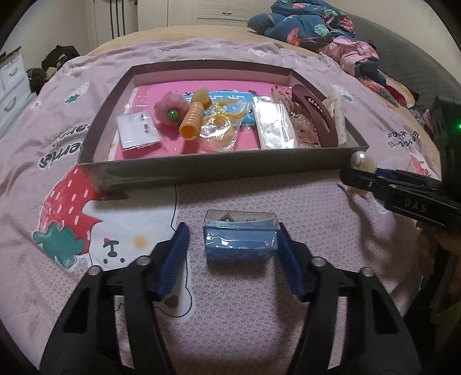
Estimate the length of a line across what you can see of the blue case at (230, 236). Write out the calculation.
Physical span ≈ 4.1 cm
Endpoints: (203, 236), (276, 236)
Apparent span = 276 - 203 = 73 px
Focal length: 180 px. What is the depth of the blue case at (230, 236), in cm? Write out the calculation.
Depth = focal length × physical span / apparent span = 180 × 4.1 / 73 = 10.1 cm
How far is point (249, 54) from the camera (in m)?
0.37
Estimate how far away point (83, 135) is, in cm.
15.7
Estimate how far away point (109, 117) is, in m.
0.16
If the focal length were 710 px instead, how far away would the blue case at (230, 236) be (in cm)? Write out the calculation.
Depth = focal length × physical span / apparent span = 710 × 4.1 / 73 = 39.9 cm
